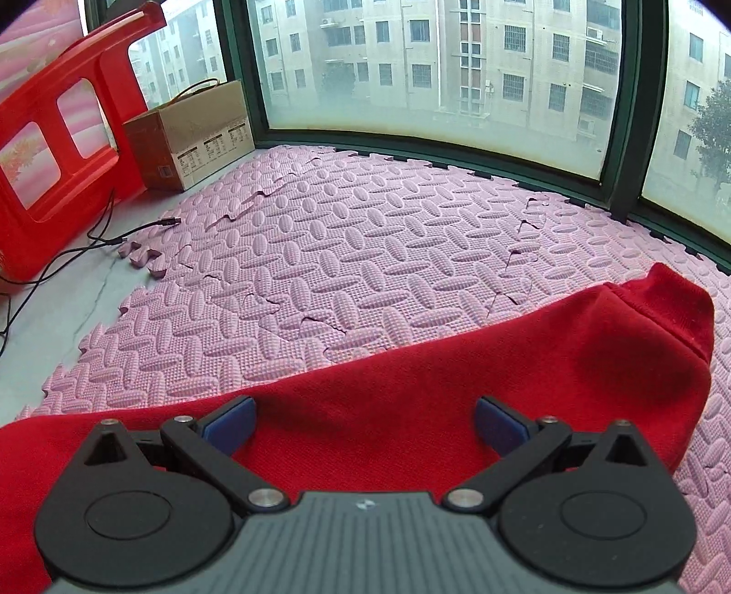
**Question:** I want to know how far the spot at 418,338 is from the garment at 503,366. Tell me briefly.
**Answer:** Somewhere around 0.062 m.

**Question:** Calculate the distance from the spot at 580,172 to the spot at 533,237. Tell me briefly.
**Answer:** I get 0.179 m.

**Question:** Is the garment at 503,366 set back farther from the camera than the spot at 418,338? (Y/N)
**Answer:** N

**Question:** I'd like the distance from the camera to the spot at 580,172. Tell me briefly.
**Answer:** About 0.340 m from the camera.

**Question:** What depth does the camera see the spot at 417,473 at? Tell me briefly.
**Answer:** Somewhere near 0.125 m.

